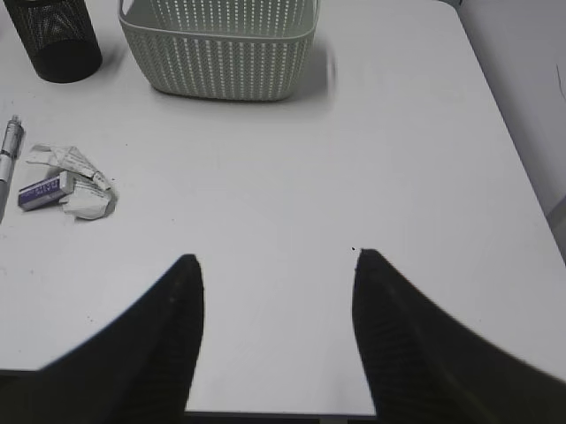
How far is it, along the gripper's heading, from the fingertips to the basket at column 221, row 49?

13.8 inches or so.

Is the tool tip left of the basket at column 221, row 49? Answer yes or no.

No.

